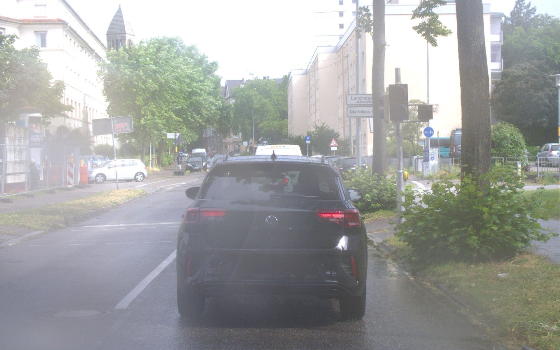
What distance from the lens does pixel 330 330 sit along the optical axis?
28.6ft

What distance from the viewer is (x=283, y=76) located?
30625 millimetres

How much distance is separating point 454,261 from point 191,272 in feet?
17.1

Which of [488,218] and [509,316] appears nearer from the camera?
[509,316]

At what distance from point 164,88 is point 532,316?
71028 mm

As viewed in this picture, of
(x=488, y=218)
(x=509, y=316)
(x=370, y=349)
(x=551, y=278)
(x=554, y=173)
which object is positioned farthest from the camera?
(x=554, y=173)

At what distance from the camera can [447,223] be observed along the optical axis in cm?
1297

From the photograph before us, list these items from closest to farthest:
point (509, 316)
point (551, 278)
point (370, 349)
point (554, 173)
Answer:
point (370, 349) < point (509, 316) < point (551, 278) < point (554, 173)

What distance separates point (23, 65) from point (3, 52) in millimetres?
1623

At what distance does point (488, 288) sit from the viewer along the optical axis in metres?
11.0

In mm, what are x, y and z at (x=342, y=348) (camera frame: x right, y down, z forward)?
(552, 1509, 8580)

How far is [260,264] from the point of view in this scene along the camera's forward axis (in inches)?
337

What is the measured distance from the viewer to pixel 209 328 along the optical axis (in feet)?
28.5

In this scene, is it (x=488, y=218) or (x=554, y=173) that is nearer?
(x=488, y=218)

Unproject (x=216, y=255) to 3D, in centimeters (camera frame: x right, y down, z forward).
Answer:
(-53, 72, 863)

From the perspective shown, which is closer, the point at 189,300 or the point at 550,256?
the point at 189,300

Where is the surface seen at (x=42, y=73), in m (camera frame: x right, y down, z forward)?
(-13.12, -5.43, 55.70)

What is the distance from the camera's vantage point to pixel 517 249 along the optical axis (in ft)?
41.8

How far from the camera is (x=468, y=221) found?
1309 centimetres

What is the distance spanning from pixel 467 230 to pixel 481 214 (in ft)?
1.00

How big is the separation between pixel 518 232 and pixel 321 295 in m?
4.87

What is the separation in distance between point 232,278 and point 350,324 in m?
1.09

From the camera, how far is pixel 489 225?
1286 centimetres
